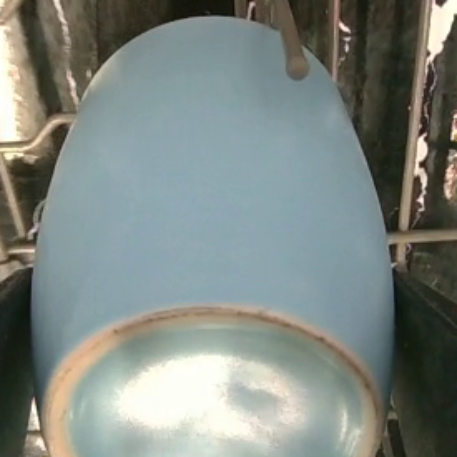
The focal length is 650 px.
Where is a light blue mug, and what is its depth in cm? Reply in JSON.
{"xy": [211, 266], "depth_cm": 10.3}
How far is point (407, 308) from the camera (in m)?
0.131
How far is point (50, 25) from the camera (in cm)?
23.6
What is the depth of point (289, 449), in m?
0.114
